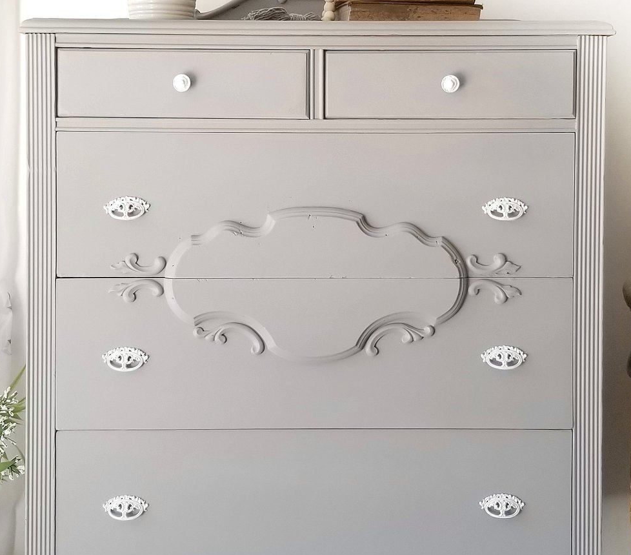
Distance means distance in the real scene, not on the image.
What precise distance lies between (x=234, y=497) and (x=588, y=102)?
0.94m

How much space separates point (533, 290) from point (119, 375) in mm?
751

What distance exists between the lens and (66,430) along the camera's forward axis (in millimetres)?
1782

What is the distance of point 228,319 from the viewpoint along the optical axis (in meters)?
1.78

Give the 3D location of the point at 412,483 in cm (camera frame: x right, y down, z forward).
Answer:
(17, 37, 181)

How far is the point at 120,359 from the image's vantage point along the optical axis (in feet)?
5.82

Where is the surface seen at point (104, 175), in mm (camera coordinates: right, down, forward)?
(-371, -178, 1768)

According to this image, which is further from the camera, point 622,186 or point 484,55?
point 622,186

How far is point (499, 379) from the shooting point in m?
1.81

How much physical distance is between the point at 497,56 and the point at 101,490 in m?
1.04

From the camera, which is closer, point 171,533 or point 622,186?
point 171,533

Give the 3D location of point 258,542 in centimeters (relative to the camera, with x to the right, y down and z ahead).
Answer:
(-10, 47, 180)

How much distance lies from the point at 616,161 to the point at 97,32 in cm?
124

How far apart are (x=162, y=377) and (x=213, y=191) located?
0.34 m

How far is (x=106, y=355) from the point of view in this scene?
1779 mm

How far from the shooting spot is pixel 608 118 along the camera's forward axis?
2.35m

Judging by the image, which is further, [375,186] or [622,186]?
[622,186]

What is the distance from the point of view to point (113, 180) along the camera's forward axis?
5.80 feet

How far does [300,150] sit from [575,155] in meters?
0.49

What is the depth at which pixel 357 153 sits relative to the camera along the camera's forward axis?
1.78 meters

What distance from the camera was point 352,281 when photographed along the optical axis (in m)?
1.78
